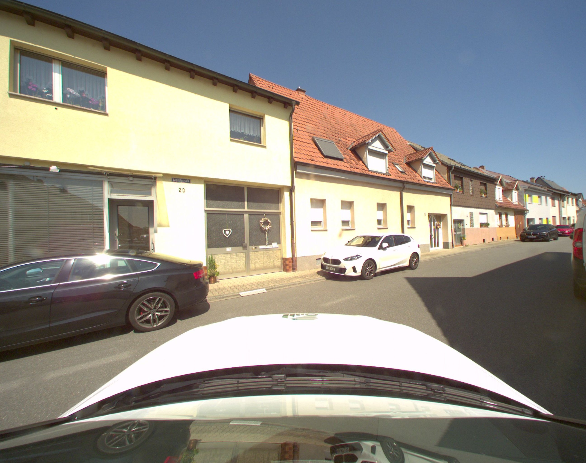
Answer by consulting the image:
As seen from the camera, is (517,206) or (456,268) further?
(517,206)

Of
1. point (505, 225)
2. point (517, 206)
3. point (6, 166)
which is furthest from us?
point (517, 206)

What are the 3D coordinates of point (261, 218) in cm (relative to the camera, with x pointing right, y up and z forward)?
(-137, 42, 830)

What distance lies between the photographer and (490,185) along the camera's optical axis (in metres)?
20.5

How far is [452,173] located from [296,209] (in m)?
14.0

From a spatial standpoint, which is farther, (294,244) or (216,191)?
(294,244)

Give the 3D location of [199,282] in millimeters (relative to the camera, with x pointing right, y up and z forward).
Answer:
(-1894, -1000, 4249)

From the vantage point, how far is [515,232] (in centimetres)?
2415

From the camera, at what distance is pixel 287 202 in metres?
8.63

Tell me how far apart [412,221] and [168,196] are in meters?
12.9

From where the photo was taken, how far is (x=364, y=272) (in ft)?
23.1

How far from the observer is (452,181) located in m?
16.1

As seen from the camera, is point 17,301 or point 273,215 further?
point 273,215

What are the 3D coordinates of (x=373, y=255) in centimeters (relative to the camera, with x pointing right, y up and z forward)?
(251, -82, 724)

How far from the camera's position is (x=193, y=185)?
6783 mm

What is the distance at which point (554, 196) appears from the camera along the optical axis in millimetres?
32976

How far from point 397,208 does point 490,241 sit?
14.4 metres

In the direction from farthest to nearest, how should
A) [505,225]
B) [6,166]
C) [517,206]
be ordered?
[517,206], [505,225], [6,166]

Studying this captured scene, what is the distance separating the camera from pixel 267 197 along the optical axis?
8976mm

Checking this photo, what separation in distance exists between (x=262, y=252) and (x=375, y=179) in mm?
6862

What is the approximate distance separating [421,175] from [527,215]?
77.6 feet

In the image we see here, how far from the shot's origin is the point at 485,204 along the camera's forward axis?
19.5 meters

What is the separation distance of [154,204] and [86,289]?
11.8 ft
